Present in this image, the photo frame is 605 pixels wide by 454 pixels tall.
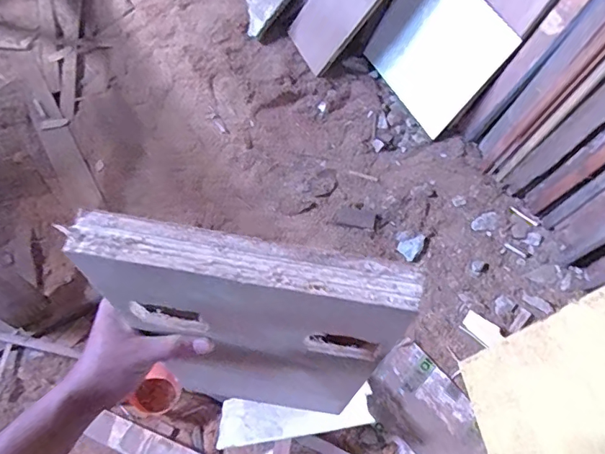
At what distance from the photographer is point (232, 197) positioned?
5.750 feet

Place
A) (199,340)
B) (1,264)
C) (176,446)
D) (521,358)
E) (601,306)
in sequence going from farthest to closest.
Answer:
1. (1,264)
2. (176,446)
3. (521,358)
4. (601,306)
5. (199,340)

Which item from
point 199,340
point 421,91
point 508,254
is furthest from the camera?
point 421,91

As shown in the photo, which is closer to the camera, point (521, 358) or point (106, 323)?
point (106, 323)

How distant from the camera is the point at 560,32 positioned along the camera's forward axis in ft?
4.63

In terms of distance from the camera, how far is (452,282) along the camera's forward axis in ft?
5.12

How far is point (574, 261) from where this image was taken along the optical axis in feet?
4.88

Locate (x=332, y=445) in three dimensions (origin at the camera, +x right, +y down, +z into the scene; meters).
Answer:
(0.086, 0.620, 1.349)

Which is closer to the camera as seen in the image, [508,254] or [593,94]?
[593,94]

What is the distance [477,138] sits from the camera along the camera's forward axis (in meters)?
1.77

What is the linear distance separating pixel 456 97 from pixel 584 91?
0.55 meters

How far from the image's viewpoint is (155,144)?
1905 millimetres

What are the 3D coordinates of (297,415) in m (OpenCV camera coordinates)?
(-0.011, 0.517, 1.312)

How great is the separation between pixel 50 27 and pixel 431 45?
1717 mm

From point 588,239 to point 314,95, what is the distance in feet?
3.82

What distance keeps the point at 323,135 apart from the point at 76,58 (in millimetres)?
1109

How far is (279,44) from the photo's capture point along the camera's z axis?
2.03m

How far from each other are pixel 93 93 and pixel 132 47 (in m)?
0.27

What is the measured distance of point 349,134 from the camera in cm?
190.2

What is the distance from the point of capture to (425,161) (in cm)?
182.8

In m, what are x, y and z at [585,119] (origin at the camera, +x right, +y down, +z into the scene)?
(0.867, -0.331, 1.392)

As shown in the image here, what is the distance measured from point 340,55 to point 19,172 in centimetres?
132.1

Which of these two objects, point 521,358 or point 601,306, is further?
point 521,358
